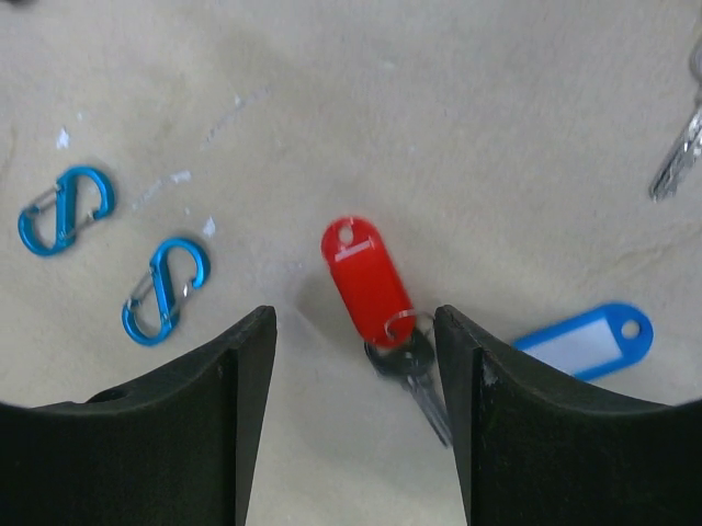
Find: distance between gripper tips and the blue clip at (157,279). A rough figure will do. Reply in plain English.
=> Straight-line range from the fingertips to the blue clip at (157,279): 82 mm.
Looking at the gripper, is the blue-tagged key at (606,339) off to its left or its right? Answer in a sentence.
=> The lateral correction needed for the blue-tagged key at (606,339) is to the right.
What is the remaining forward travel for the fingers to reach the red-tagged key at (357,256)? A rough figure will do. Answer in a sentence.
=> The gripper's remaining advance to be level with the red-tagged key at (357,256) is 17 mm.
